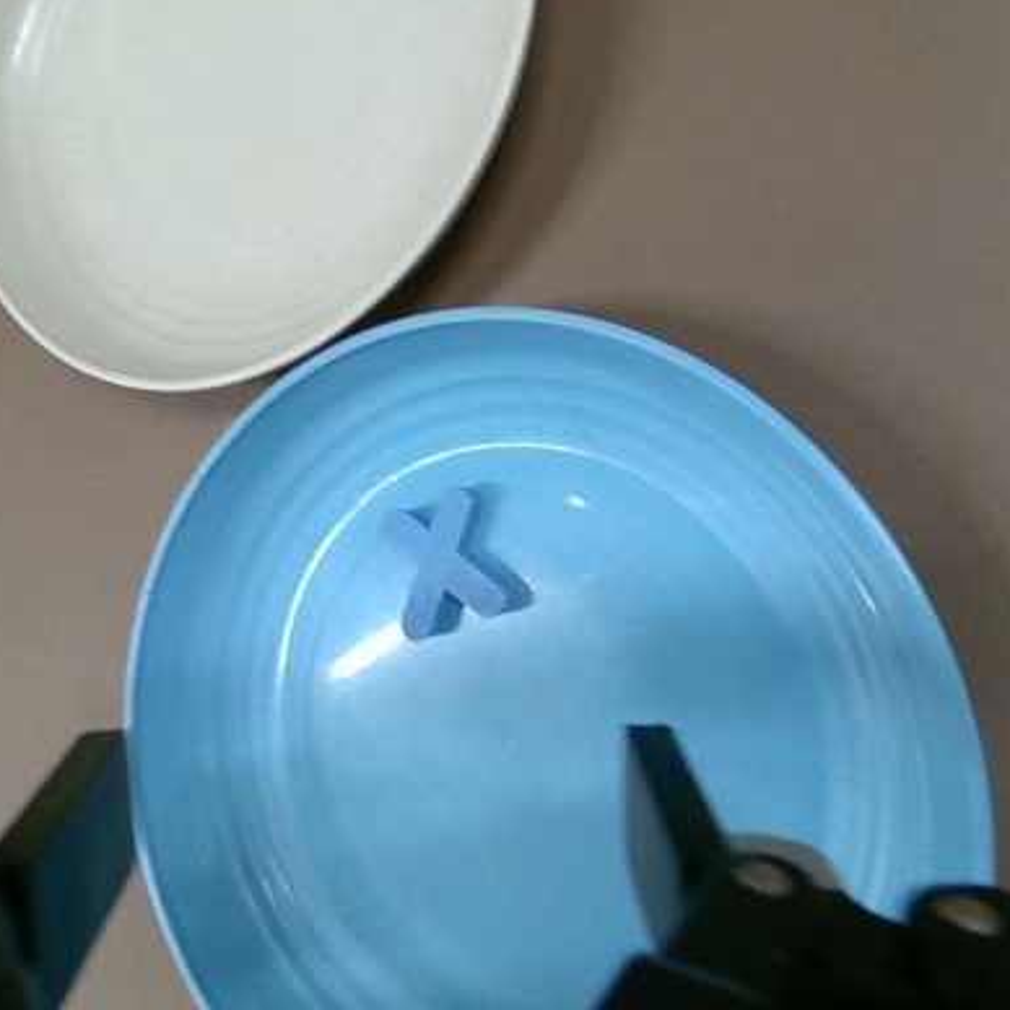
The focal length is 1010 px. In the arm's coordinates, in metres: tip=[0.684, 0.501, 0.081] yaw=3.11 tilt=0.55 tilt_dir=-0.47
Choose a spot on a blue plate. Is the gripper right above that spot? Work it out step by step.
Blue plate: at (499, 536)
Going straight down, the gripper lands at: (553, 682)
Error right in the picture ≈ -0.013 m
Error up in the picture ≈ 0.034 m
Picture right, in the arm's axes = (cos(yaw), sin(yaw)) = (cos(3.11), sin(3.11)) = (-1.000, 0.032)
Picture up, in the arm's axes = (-sin(yaw), cos(yaw)) = (-0.032, -1.000)
Move = error right * picture right + error up * picture up = -0.013 * (-1.000, 0.032) + 0.034 * (-0.032, -1.000) = (0.012, -0.034) m
Target = tip + move = (0.684, 0.501) + (0.012, -0.034) = (0.696, 0.467) m
Distance to move = sqrt(0.012^2 + (-0.034)^2) = 0.036 m
Lined up (within 0.02 m)? 0.036 >= 0.02, so no
